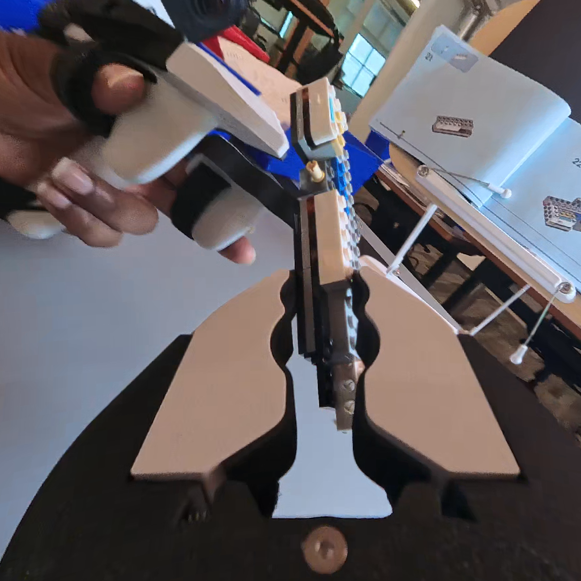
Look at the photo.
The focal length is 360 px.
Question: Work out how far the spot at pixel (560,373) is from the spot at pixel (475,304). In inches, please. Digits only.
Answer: 77

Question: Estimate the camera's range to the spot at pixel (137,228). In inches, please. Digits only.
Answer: 8

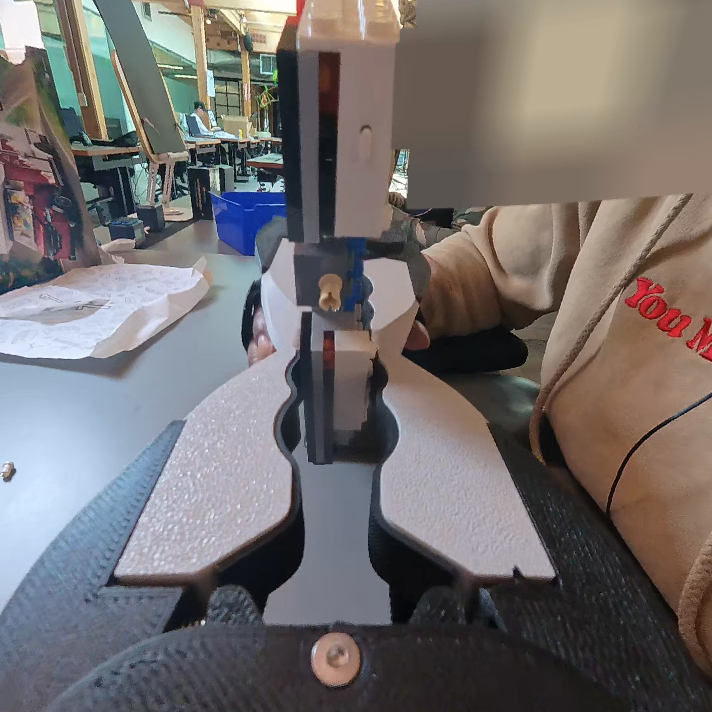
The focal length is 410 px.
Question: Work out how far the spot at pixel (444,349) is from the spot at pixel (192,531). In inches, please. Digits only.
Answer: 14

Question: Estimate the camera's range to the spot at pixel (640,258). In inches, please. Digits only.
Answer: 9

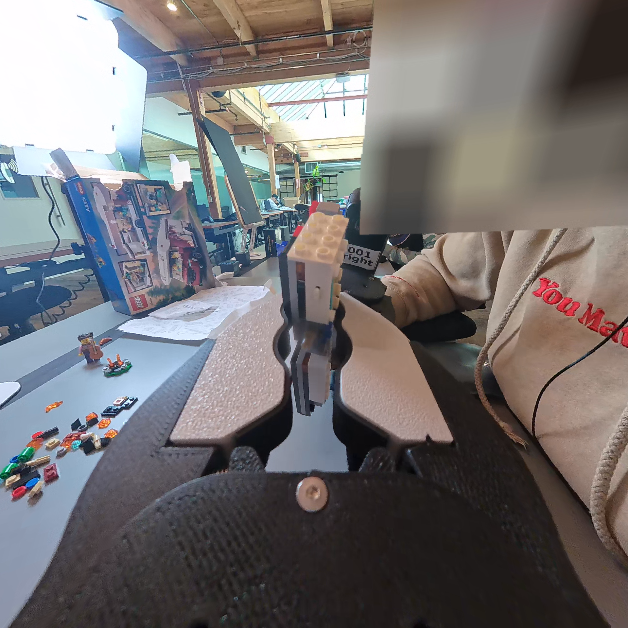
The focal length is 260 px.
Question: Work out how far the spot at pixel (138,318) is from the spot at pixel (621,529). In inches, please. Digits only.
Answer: 25

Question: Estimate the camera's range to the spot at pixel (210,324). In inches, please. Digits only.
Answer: 19

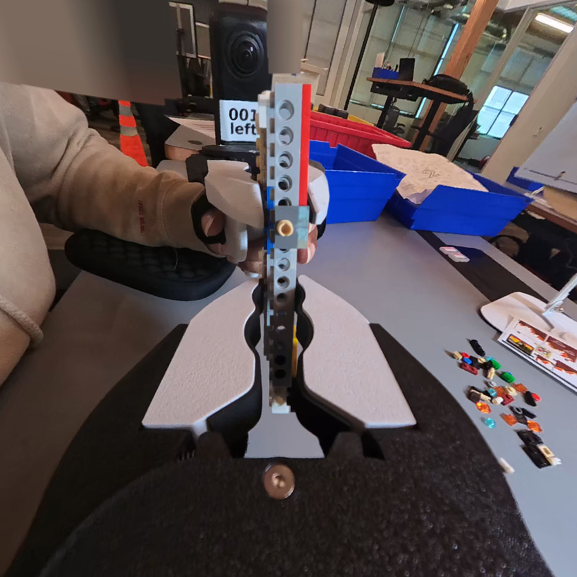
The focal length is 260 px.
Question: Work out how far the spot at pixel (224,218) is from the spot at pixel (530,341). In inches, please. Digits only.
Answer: 16

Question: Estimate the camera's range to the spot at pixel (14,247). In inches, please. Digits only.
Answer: 7

